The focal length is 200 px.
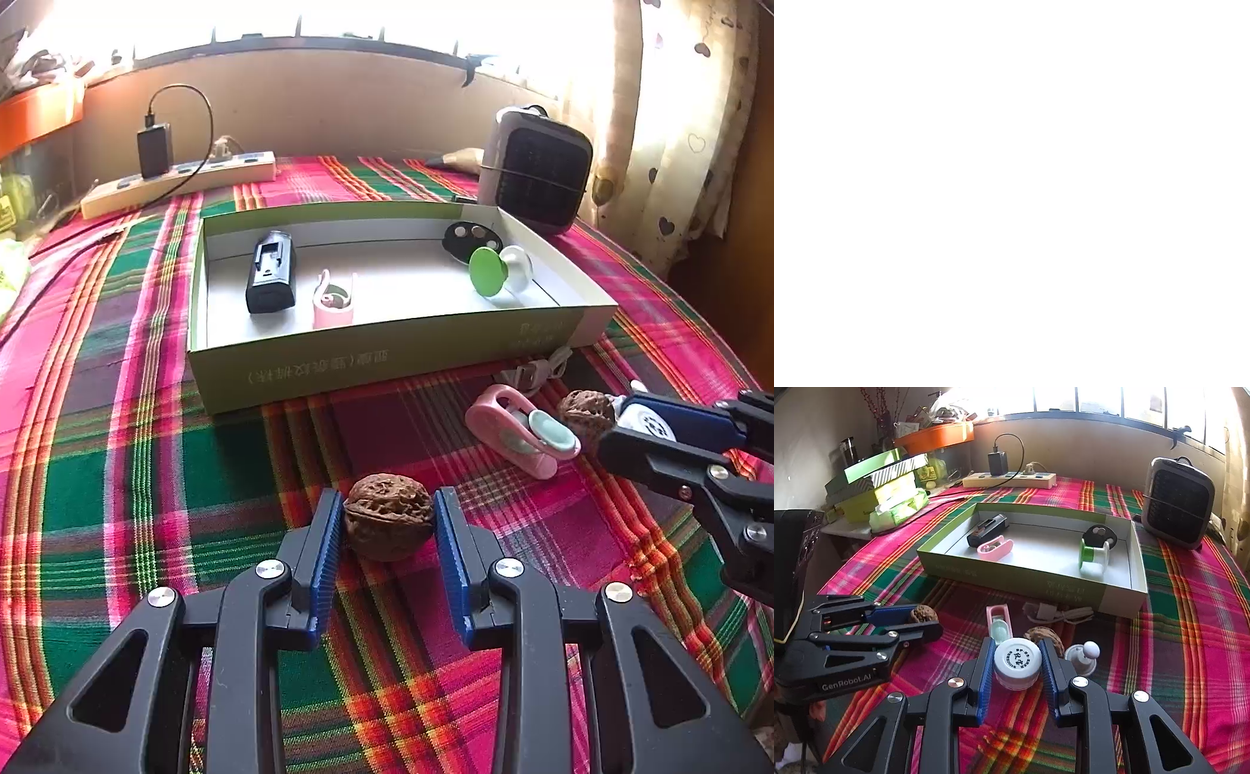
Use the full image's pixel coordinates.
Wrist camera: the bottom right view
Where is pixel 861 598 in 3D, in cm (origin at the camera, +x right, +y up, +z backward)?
(-14.6, -1.5, -15.7)

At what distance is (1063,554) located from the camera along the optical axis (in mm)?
241

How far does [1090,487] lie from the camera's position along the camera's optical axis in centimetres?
45.8

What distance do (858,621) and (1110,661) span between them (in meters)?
0.217

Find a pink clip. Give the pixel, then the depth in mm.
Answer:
(999, 623), 151 mm

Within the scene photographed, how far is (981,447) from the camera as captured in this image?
2.043ft

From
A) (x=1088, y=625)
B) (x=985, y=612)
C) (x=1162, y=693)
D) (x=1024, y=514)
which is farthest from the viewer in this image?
(x=1024, y=514)

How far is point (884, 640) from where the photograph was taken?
0.364 feet

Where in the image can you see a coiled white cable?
(1060, 615)

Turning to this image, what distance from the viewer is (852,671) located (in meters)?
0.076

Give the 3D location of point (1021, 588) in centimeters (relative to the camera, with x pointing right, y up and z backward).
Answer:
(0.9, -0.8, -19.0)

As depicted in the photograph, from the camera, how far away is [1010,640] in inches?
4.41

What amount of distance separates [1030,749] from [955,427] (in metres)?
0.731

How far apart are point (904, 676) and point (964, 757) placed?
84 millimetres

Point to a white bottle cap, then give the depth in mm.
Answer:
[1016, 663], 101 mm

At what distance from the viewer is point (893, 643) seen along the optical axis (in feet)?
0.375

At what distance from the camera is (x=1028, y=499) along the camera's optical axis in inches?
15.37

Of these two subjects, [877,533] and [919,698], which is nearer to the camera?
[919,698]

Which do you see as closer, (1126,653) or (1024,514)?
(1126,653)

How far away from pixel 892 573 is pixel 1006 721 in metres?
0.242
